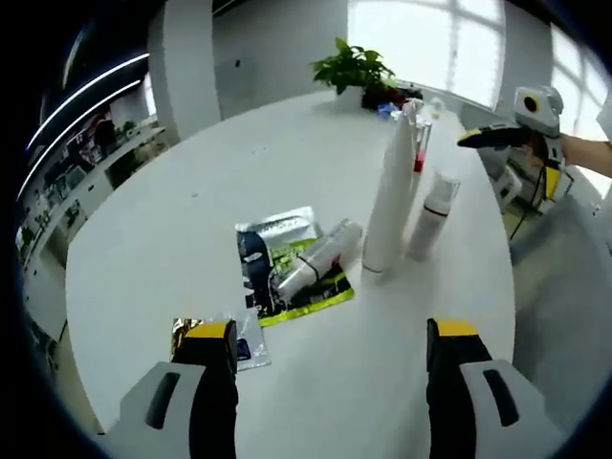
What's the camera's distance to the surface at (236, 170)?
About 16.3 inches from the camera.
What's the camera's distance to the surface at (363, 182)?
About 14.4 inches from the camera.
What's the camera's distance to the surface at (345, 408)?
About 5.2 inches from the camera.
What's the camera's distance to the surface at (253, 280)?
About 8.8 inches from the camera.
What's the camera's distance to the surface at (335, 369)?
About 6.3 inches from the camera.
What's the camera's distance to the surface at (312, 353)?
About 6.7 inches from the camera.
